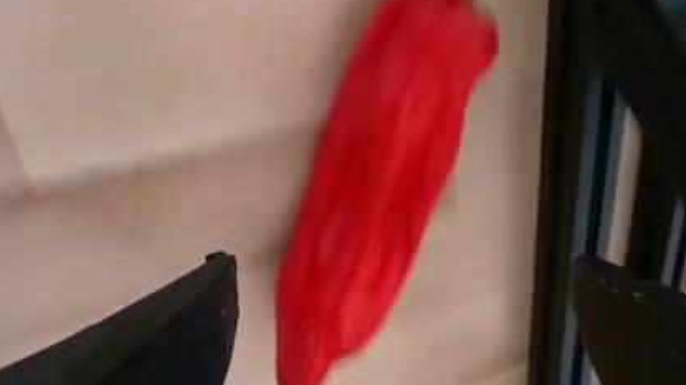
Is the dark frame rail at 597,156 nearer to the camera than the point at 597,319, or the other way round?
Options: the point at 597,319 | the dark frame rail at 597,156
the point at 597,319
How far is the red chilli at 384,180 from where the picture was taken?
Options: 0.311 m | 0.066 m | 0.031 m | 0.144 m
0.144 m
Give the depth of the point at 35,182 relative to the camera.
Options: 0.077 m | 0.138 m
0.138 m
what is distance of the point at 590,68 to the camera
Options: 0.330 m | 1.219 m | 0.634 m | 0.172 m
0.172 m
What's the z-distance of the point at 440,144 from the camera?
Options: 0.092 m | 0.229 m | 0.146 m | 0.059 m
0.146 m
what is distance of the point at 30,349 to the camera
Options: 0.156 m | 0.223 m | 0.076 m | 0.109 m
0.156 m
Not the pixel distance, the real one: how far is the point at 30,349 from the dark frame rail at 597,156?
Options: 0.302 m | 0.122 m | 0.078 m | 0.192 m
0.192 m
